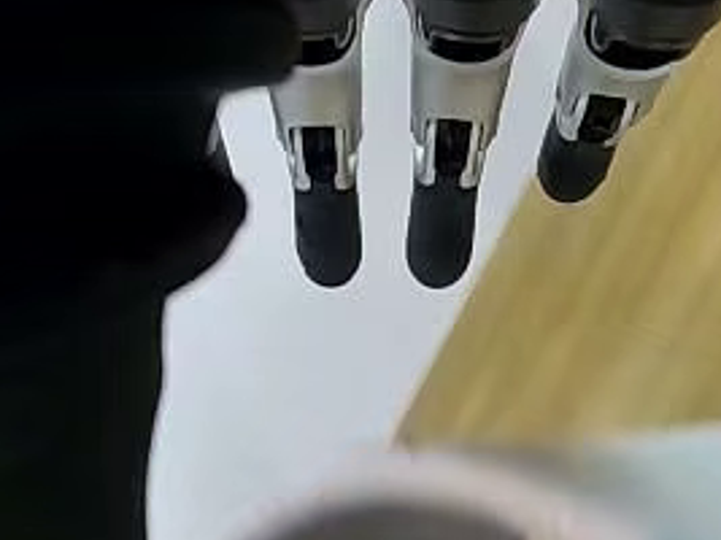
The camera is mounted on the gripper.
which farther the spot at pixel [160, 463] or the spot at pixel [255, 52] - the spot at pixel [160, 463]
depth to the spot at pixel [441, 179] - 152 mm
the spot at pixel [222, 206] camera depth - 62 mm
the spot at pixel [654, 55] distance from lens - 114 mm
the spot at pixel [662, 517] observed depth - 101 mm
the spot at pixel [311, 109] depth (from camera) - 130 mm
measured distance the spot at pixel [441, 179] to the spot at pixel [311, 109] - 32 mm
